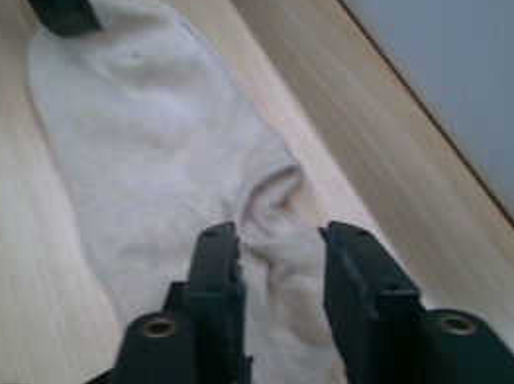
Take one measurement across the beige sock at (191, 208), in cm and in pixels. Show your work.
Physical span ≈ 9.0 cm
Edge pixels: (85, 246), (300, 171)
Span in the image = √((300 − 85)² + (246 − 171)²) = 228 px
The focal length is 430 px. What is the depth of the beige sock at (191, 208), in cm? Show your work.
Distance from the camera = focal length × physical span / span in the image = 430 × 9.0 / 228 = 17.0 cm
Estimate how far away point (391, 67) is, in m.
0.188
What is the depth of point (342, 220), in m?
0.166
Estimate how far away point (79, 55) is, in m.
0.196
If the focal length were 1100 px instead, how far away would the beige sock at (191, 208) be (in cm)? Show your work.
Distance from the camera = focal length × physical span / span in the image = 1100 × 9.0 / 228 = 43.4 cm
